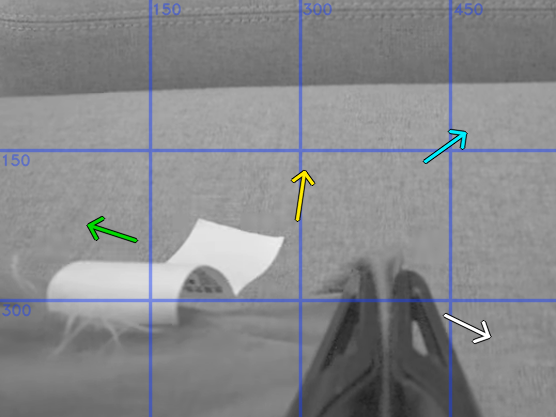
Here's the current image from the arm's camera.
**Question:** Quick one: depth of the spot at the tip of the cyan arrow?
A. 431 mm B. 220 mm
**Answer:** B

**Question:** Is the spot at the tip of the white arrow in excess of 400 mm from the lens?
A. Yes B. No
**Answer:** B

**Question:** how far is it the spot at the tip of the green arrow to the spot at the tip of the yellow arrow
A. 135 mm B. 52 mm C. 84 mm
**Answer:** C

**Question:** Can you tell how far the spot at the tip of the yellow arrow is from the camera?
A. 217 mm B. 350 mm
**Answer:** A

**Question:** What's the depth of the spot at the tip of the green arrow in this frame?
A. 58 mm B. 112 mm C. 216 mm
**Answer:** C

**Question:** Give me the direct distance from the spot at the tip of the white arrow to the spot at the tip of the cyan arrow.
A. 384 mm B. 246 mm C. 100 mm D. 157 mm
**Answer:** C

